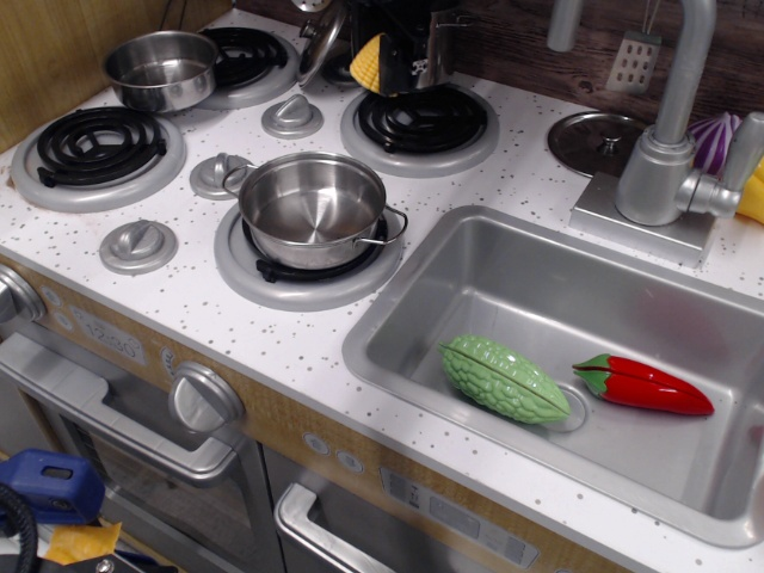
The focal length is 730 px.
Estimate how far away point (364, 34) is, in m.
0.514
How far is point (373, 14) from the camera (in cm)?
49.3
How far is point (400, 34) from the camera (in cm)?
46.2
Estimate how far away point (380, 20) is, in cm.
48.5
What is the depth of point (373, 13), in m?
0.493
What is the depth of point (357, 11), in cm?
49.6
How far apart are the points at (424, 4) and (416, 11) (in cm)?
0.9
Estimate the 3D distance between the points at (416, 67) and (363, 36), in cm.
7.5
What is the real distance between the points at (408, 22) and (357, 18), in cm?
6.2
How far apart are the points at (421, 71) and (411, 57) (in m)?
0.011
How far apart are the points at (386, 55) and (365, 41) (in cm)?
5.8
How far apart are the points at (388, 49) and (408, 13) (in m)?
0.025
